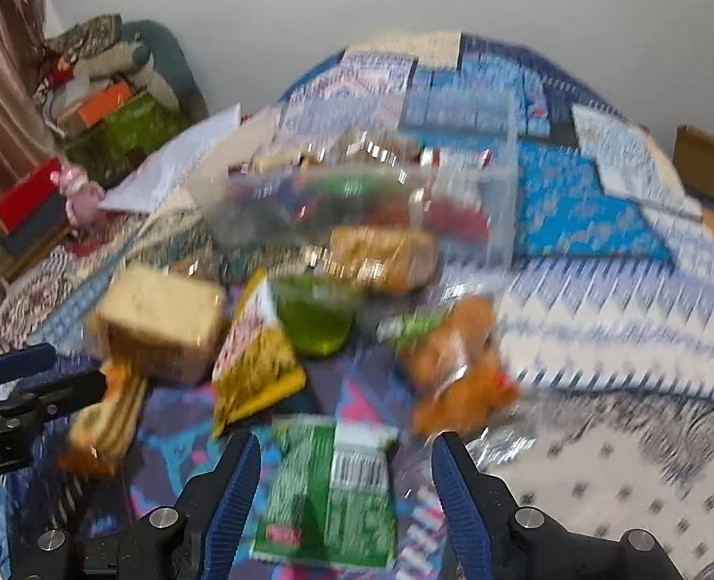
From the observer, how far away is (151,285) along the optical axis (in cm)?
22.5

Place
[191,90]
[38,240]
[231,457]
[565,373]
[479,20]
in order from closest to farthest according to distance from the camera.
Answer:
[231,457], [565,373], [38,240], [479,20], [191,90]

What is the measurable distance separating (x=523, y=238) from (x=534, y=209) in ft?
0.142

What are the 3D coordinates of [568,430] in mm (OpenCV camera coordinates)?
(99, 62, 157)

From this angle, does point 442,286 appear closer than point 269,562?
No

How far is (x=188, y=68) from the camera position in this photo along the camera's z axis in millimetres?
1410

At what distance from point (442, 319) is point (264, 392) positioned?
0.093 metres

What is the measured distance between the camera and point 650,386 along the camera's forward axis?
0.159 m

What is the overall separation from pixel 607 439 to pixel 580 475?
0.075 ft

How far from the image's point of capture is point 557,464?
147mm

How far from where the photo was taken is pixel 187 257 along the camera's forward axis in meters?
0.349

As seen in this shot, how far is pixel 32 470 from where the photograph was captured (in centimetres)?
19.1

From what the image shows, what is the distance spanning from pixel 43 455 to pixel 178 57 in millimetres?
1722

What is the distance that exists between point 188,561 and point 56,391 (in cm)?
14.4

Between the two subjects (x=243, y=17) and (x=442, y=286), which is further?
(x=243, y=17)

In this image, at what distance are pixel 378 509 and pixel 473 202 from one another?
17.6 cm

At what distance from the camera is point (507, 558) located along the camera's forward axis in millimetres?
61

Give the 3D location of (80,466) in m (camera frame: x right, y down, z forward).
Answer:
(-0.162, 0.097, 0.174)

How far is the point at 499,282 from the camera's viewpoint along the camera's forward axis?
9.73 inches

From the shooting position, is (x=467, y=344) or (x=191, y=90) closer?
(x=467, y=344)

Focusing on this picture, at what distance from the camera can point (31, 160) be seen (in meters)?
1.280

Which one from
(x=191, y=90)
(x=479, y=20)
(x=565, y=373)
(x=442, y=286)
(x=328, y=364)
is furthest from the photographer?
(x=191, y=90)

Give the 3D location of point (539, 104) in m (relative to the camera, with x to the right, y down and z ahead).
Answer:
(0.247, -0.261, 0.462)
